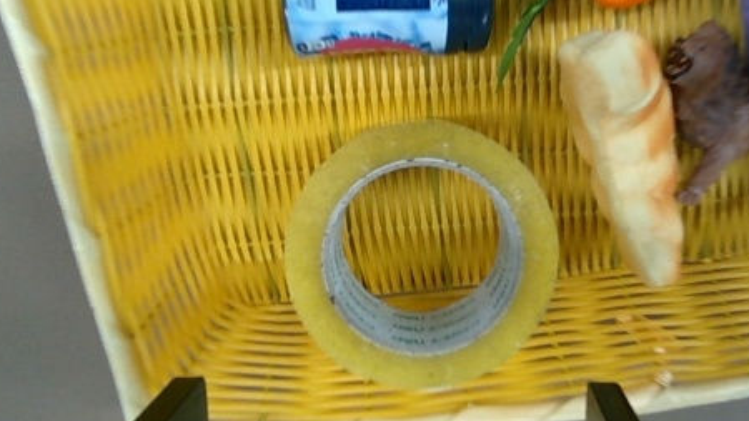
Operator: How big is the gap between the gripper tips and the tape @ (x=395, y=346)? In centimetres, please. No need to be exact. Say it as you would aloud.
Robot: Eleven centimetres.
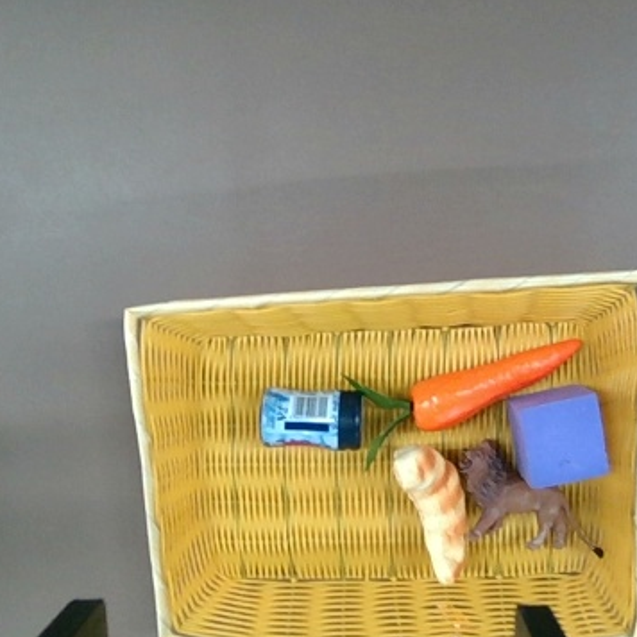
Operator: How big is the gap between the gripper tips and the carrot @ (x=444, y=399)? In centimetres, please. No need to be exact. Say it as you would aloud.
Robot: Thirty-nine centimetres.
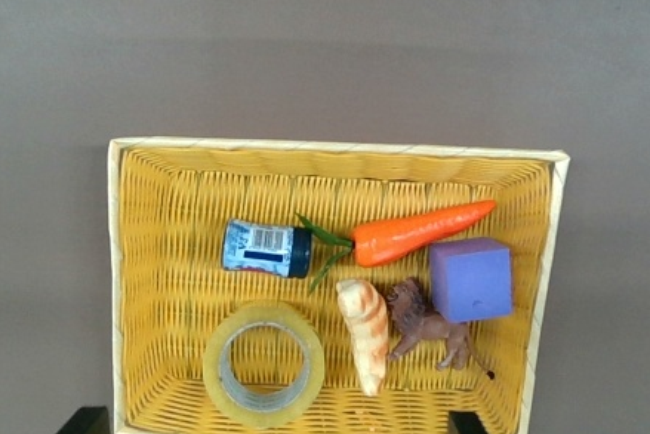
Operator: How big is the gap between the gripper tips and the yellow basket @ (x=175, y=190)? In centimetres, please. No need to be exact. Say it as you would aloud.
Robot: Forty-one centimetres.
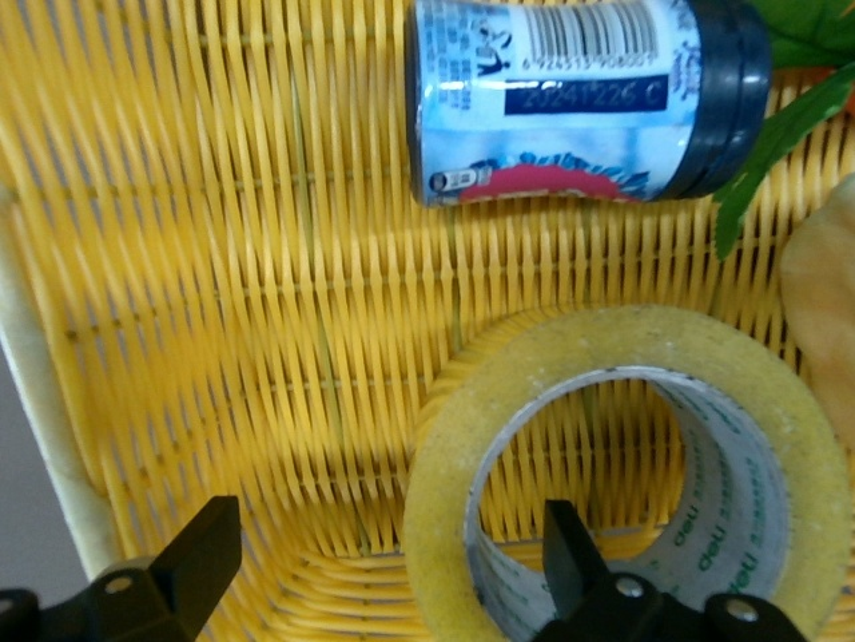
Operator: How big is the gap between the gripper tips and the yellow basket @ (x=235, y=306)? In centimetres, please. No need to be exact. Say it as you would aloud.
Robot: Eight centimetres.
